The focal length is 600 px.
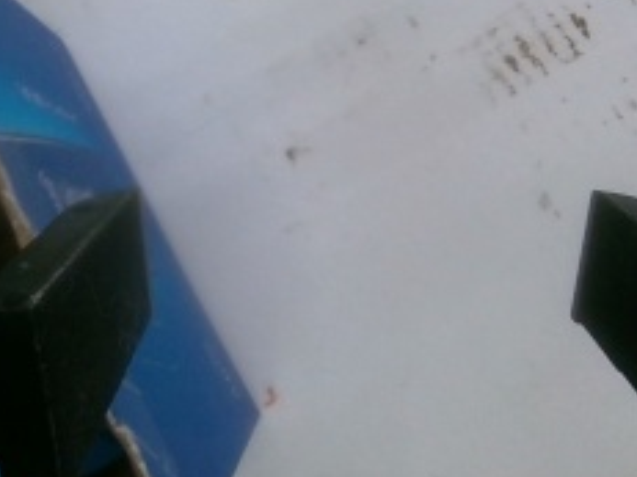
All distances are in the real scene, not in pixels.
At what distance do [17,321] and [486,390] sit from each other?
0.307 metres

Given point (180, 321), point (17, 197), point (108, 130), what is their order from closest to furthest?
1. point (17, 197)
2. point (180, 321)
3. point (108, 130)

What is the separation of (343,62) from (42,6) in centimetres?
18.0

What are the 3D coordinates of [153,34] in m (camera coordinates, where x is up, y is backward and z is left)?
(0.118, -0.339, 0.096)

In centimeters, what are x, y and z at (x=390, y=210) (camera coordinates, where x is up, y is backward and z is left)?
(1.6, -33.7, -4.0)

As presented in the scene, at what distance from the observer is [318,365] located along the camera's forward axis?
13.25 inches

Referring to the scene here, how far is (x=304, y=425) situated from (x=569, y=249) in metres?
0.176

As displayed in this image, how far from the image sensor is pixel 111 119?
1.109 feet

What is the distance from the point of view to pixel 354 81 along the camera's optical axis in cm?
33.8

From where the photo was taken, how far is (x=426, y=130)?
1.106 feet

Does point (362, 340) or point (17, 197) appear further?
point (362, 340)

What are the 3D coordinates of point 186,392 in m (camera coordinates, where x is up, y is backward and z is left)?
(-0.061, -0.240, 0.053)

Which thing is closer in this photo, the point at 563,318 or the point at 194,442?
the point at 194,442

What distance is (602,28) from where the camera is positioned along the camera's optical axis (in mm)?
337

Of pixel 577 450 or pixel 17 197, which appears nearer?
pixel 17 197

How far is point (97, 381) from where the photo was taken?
0.084 meters

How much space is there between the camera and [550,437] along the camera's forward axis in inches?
13.23

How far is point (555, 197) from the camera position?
0.336m

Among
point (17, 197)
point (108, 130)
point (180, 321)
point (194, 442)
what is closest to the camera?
point (17, 197)

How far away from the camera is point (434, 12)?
13.29 inches

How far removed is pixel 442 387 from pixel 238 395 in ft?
0.368

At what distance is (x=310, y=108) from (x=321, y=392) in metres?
0.159

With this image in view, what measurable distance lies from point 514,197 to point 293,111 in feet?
0.436
